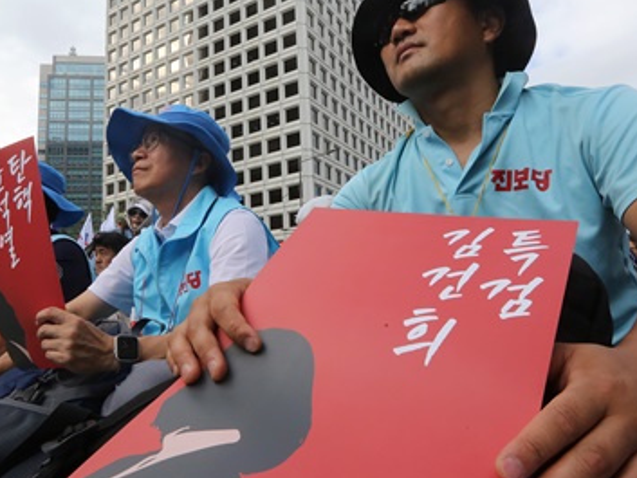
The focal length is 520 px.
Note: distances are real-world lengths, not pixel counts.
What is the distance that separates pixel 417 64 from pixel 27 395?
4.17 feet

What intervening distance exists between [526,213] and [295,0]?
38.4 m

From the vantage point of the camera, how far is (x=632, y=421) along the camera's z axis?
0.43 meters

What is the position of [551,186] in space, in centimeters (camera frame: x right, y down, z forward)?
(48, -10, 113)

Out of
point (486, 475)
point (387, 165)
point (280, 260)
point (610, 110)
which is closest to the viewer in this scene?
point (486, 475)

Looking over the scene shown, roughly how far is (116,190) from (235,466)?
42.4m

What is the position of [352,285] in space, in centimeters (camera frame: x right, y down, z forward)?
(4, 6, 62)

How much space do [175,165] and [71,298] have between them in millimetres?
797

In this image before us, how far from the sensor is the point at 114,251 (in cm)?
544

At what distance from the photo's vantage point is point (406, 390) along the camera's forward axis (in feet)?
1.65

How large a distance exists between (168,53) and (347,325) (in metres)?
44.5

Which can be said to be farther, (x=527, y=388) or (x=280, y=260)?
(x=280, y=260)

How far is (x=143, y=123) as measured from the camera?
1.94m

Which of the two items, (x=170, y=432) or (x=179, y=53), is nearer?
(x=170, y=432)

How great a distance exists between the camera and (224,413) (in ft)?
1.80

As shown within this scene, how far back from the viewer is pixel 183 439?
1.78 ft

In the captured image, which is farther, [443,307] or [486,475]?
[443,307]

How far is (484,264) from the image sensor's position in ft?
1.89

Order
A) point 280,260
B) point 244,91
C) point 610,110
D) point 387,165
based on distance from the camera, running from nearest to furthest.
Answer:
point 280,260, point 610,110, point 387,165, point 244,91

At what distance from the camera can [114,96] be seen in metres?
43.8

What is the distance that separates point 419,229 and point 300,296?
0.54ft

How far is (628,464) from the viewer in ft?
1.42

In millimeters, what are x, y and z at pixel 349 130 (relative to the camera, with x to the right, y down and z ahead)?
(2162, -7915, 39638)
